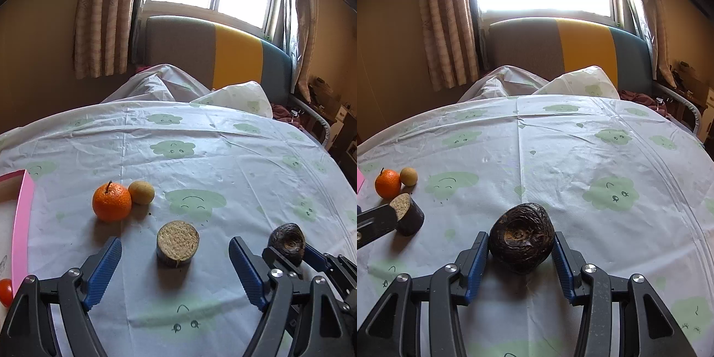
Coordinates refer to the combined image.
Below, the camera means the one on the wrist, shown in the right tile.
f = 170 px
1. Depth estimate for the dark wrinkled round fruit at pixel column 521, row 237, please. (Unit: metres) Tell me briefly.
0.098 meters or so.
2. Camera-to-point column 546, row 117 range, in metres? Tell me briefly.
Approximately 0.274 meters.
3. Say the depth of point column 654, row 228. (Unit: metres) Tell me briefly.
0.123 meters or so.
